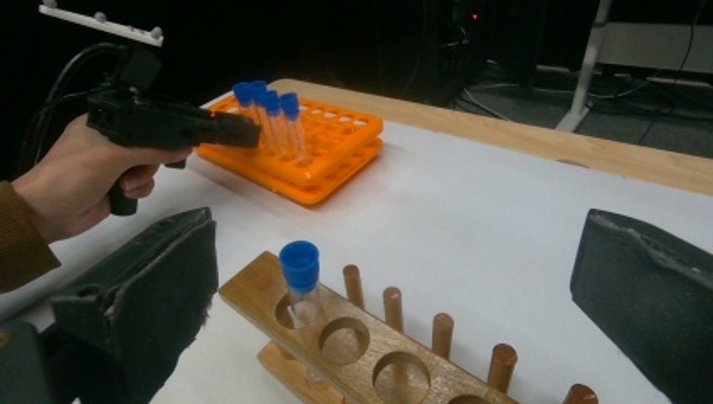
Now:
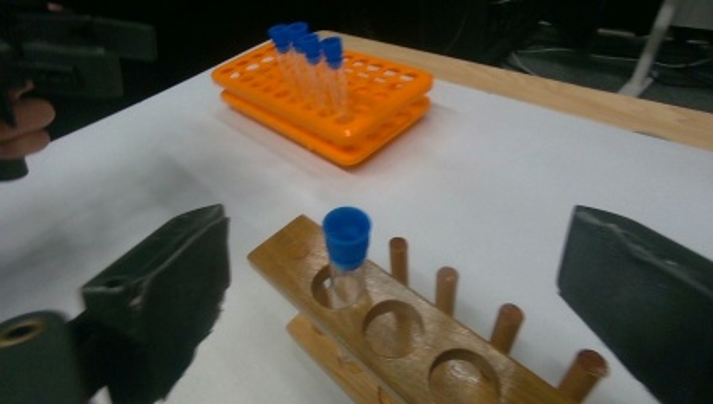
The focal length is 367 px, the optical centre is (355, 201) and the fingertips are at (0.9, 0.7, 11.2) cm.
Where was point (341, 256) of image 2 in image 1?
[296, 282]
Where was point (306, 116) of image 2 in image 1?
[270, 162]
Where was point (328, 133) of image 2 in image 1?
[290, 176]
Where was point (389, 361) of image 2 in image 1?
[341, 367]
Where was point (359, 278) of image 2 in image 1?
[314, 301]
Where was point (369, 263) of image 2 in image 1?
[322, 286]
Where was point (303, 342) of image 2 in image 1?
[273, 368]
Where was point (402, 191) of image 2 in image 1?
[359, 224]
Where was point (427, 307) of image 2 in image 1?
[373, 320]
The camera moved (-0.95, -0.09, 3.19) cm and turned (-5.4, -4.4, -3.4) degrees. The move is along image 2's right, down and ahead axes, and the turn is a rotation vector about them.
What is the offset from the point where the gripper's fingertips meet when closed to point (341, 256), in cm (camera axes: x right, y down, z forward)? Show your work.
Match in image 1: (296, 282)
Lens distortion: small
Without the rotation = (296, 282) rotated by (5.4, 4.4, 3.4) degrees = (322, 243)
Disparity in x = 322 − 341 = -19 px
Pixels from centre = 322 − 355 = -33 px
Depth = (focal length × move right − pixels from centre × move ahead) ÷ disparity = (367 × (-0.95) − (-33) × 3.19) ÷ (-19) = (-348.65 − (-105.27)) ÷ (-19) = -243.38 ÷ (-19) = 12.8 cm
Right of the camera = (x − centre x) × depth ÷ focal length = (341 − 355) × 12.8 ÷ 367 = -0.5 cm
Down from the camera = (y − centre y) × depth ÷ focal length = (256 − 201) × 12.8 ÷ 367 = 1.9 cm
Offset = (right, down, depth) − fingertips = (-0.5, 1.9, 12.8) − (0.9, 0.7, 11.2) = (-1.4, 1.2, 1.6) cm
Between the fingers? maybe
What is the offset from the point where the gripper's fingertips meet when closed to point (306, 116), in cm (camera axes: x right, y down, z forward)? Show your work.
Match in image 1: (270, 162)
Lens distortion: small
Without the rotation = (270, 162) rotated by (5.4, 4.4, 3.4) degrees = (302, 123)
Disparity in y = 123 − 116 = 7 px, too small to triangulate
Depth ≈ 33.1 cm
Right of the camera = (x − centre x) × depth ÷ focal length = (306 − 355) × 33.1 ÷ 367 = -4.4 cm
Down from the camera = (y − centre y) × depth ÷ focal length = (116 − 201) × 33.1 ÷ 367 = -7.7 cm
Offset = (right, down, depth) − fingertips = (-4.4, -7.7, 33.1) − (0.9, 0.7, 11.2) = (-5.3, -8.4, 21.9) cm
Between the fingers? no
